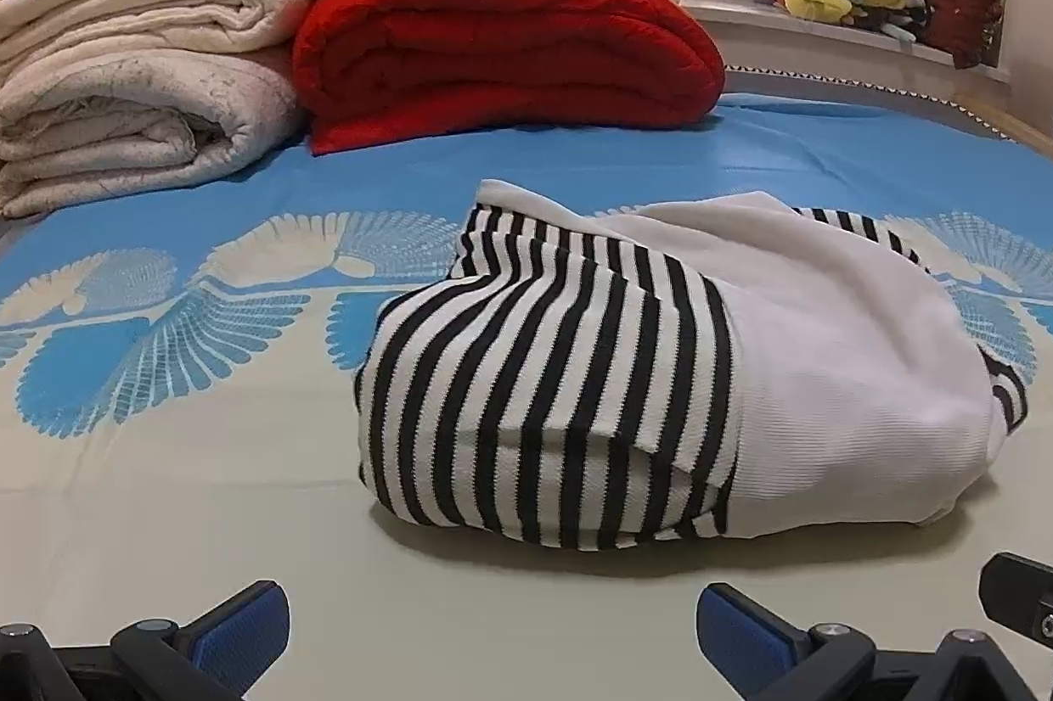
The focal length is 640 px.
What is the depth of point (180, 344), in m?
0.443
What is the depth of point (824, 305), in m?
0.304
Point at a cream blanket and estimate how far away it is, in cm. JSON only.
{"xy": [115, 123], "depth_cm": 72.4}
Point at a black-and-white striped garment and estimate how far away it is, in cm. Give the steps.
Location: (549, 395)
Endpoints: (371, 349), (739, 412)
Apparent span = √((739 − 371)² + (412 − 349)²) = 373 px
Actual span ≈ 15.9 cm
Depth = focal length × actual span ÷ apparent span = 640 × 15.9 ÷ 373 = 27.3 cm
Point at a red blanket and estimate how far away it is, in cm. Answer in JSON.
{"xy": [426, 46], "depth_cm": 70.6}
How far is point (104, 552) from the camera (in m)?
0.296
